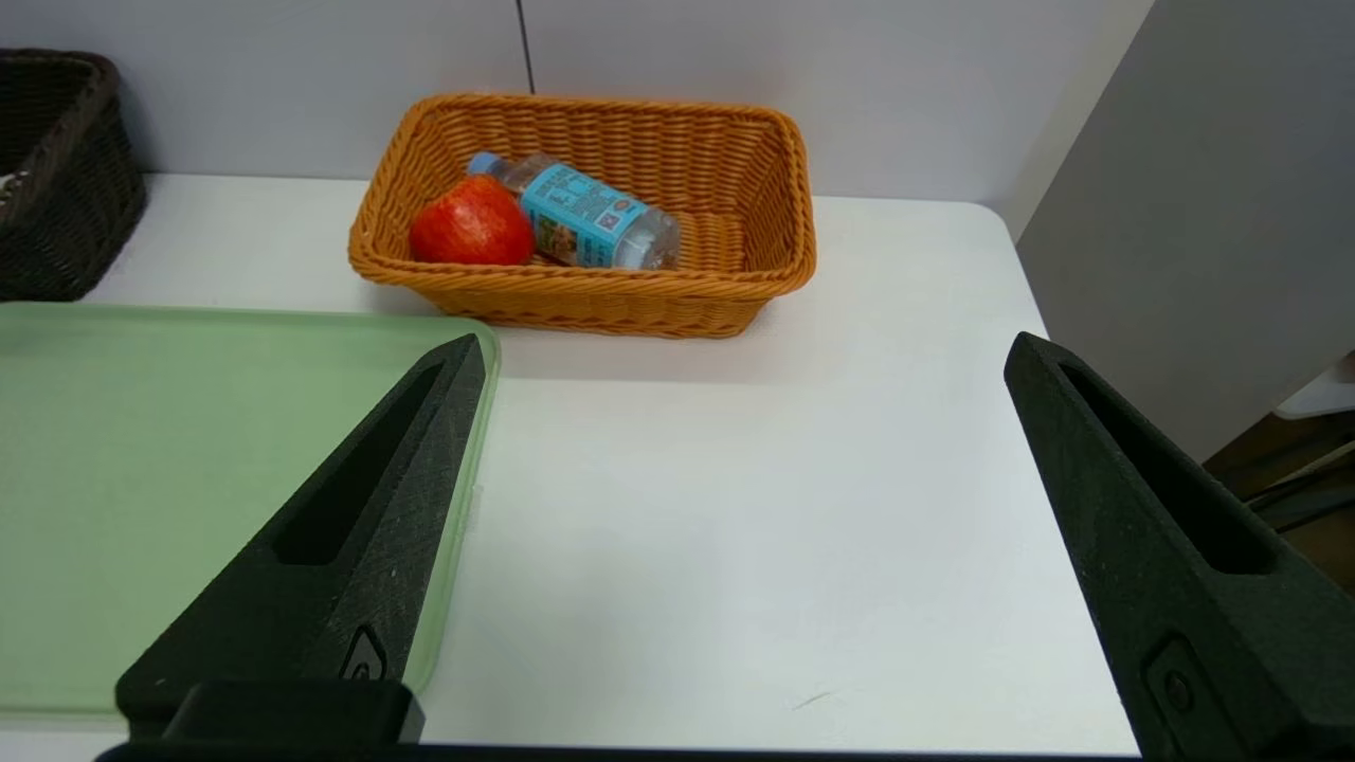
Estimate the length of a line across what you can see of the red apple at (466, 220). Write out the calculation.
Physical span ≈ 7.2 cm
Edge pixels: (414, 220), (528, 220)
Span in the image = 528 − 414 = 114 px
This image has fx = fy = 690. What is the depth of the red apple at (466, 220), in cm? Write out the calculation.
Distance from the camera = focal length × physical span / span in the image = 690 × 7.2 / 114 = 43.6 cm
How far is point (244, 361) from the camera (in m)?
0.473
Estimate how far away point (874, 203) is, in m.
0.601
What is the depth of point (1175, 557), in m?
0.074
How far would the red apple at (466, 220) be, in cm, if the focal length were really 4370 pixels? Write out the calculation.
Distance from the camera = focal length × physical span / span in the image = 4370 × 7.2 / 114 = 276.0 cm
